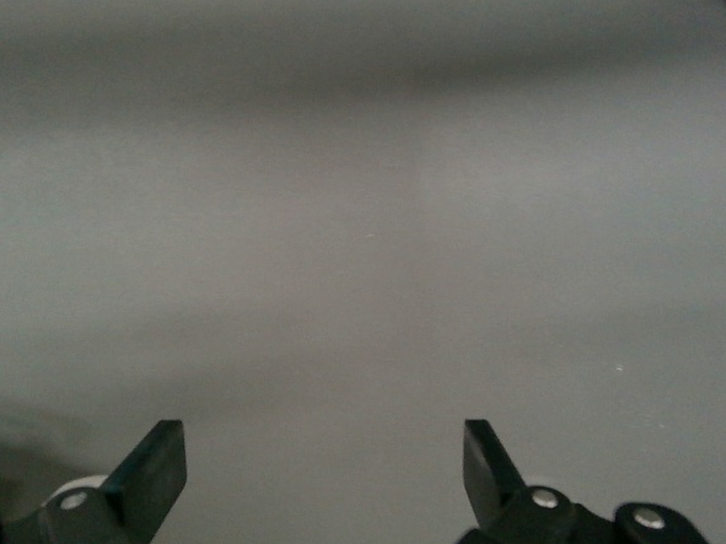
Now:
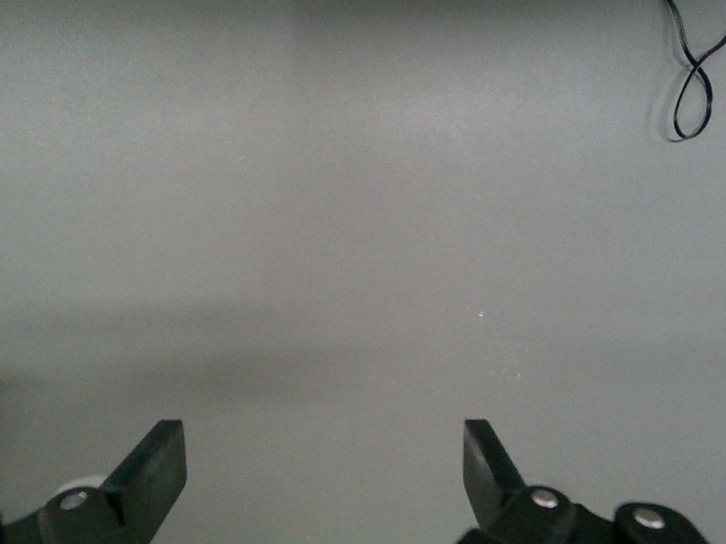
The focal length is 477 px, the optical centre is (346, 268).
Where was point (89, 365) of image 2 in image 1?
[220, 456]
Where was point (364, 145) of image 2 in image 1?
[493, 211]
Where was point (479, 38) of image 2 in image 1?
[602, 95]
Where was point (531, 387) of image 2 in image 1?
[675, 436]
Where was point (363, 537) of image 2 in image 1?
out of view
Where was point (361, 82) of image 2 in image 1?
[487, 149]
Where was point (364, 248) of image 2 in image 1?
[498, 313]
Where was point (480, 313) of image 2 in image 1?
[619, 366]
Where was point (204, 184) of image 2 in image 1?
[332, 265]
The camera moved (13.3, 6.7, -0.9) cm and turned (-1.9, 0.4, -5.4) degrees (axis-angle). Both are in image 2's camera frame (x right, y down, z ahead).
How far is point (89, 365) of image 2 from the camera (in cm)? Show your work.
Match in image 1: (220, 456)
Lens distortion: small
With the camera's turn undone = (220, 456) rotated by (1.9, -0.4, 5.4) degrees = (202, 426)
Disparity in x = 202 - 89 = 113 px
Pixels from centre = 202 - 346 = -144 px
Depth = (focal length × move right - pixels from centre × move ahead) / disparity = (477 × 13.3 - (-144) × (-0.9)) / 113 = (6344.1 - 129.6) / 113 = 6214.5 / 113 = 55.0 cm
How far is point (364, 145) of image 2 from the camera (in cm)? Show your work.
Match in image 1: (493, 211)
Lens distortion: small
With the camera's turn undone = (493, 211) rotated by (1.9, -0.4, 5.4) degrees = (495, 209)
Disparity in x = 495 - 364 = 131 px
Pixels from centre = 495 - 346 = 149 px
Depth = (focal length × move right - pixels from centre × move ahead) / disparity = (477 × 13.3 - 149 × (-0.9)) / 131 = (6344.1 - (-134.1)) / 131 = 6478.2 / 131 = 49.5 cm
